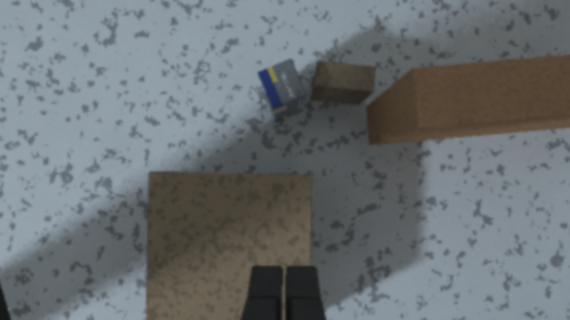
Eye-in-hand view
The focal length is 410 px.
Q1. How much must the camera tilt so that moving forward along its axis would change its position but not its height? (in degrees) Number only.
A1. 88

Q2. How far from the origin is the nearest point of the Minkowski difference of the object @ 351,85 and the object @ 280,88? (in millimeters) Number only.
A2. 9

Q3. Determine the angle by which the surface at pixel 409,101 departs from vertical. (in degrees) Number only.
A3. 1

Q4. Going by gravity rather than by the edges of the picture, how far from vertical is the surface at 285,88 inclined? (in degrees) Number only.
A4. 90

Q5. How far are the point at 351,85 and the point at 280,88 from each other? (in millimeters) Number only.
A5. 48

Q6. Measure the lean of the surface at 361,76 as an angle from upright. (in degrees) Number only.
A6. 90

